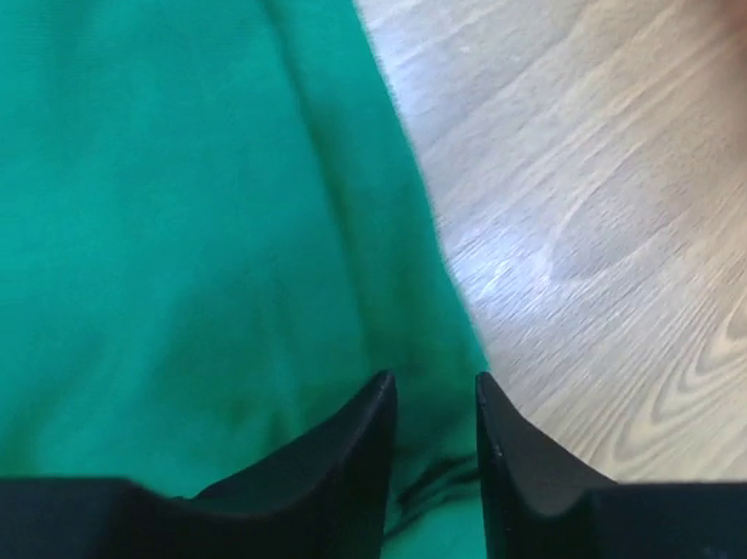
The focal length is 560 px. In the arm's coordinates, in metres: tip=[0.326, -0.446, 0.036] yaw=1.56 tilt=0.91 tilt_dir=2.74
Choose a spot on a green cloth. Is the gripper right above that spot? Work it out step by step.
Green cloth: pixel (218, 256)
Where the gripper would land: (420, 380)
Gap right in the image ≈ -0.051 m
Gap up in the image ≈ 0.033 m
Image right, in the arm's axes = (cos(yaw), sin(yaw)) = (cos(1.56), sin(1.56)) = (0.011, 1.000)
Image up, in the arm's axes = (-sin(yaw), cos(yaw)) = (-1.000, 0.011)
Move = gap right × image right + gap up × image up = -0.051 × (0.011, 1.000) + 0.033 × (-1.000, 0.011) = (-0.034, -0.051) m
New position = tip + move = (0.326, -0.446) + (-0.034, -0.051) = (0.292, -0.497) m
Length of the move = √((-0.034)² + (-0.051)²) = 0.061 m
Lined up (within 0.02 m)? 0.061 ≥ 0.02, so no
